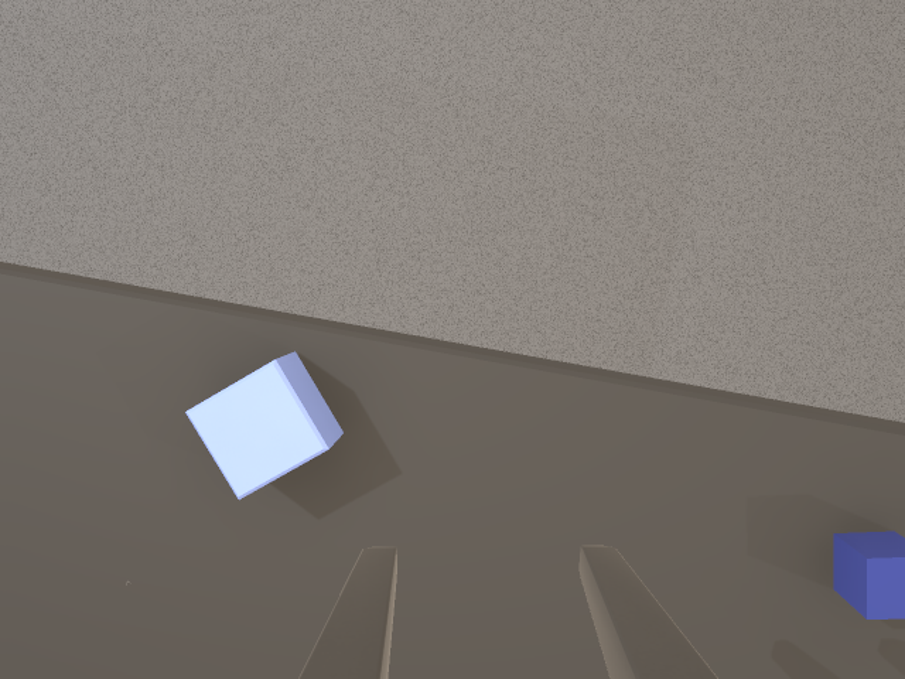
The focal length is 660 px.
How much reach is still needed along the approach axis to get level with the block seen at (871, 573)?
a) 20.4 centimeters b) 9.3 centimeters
b)
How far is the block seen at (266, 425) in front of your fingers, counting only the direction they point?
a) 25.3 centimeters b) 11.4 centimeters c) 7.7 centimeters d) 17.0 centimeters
b)
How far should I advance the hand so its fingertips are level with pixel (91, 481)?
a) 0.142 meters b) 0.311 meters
a)
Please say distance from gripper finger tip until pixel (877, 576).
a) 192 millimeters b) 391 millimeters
a)
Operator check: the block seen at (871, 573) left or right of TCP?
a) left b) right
b)
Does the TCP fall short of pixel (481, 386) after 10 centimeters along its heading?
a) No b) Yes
b)
